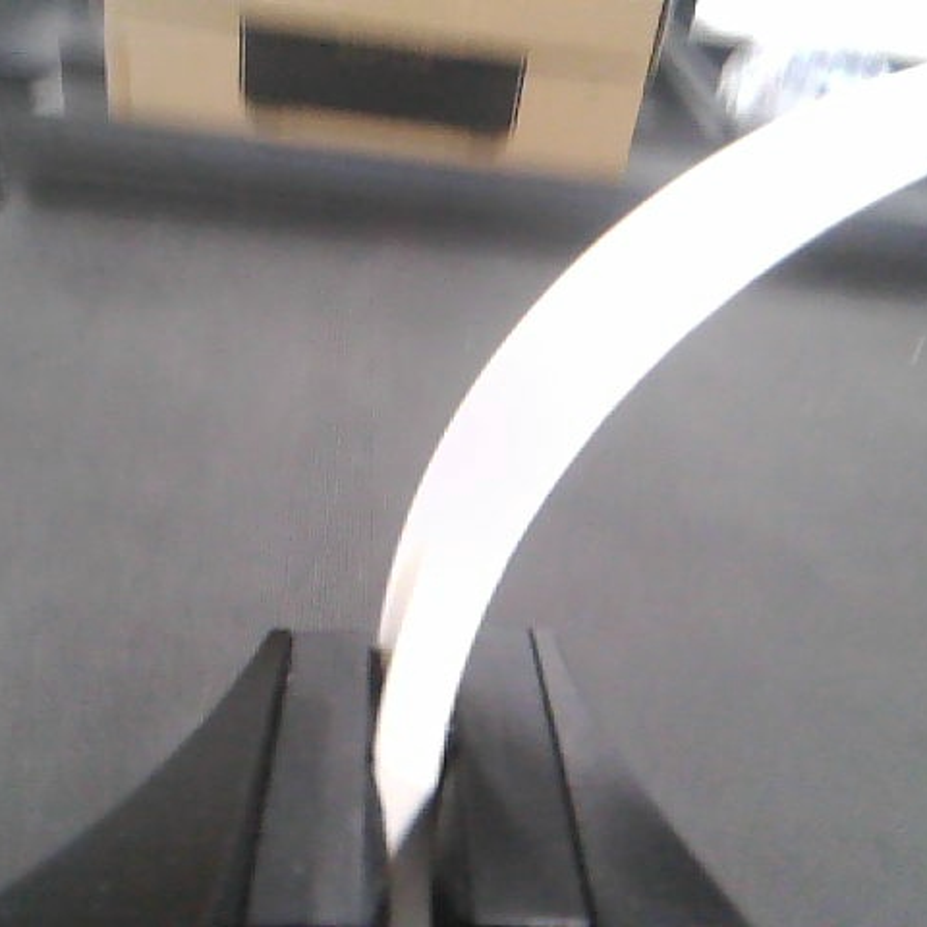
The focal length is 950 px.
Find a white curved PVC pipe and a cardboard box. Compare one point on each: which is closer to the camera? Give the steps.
White curved PVC pipe: at (775, 188), depth ≈ 8.7 cm
Cardboard box: at (493, 85), depth ≈ 80.5 cm
Depths: 8.7 < 80.5
Closer to the camera: white curved PVC pipe
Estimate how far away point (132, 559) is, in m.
0.512
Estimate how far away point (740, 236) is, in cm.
8.6
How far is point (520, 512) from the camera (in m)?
0.090
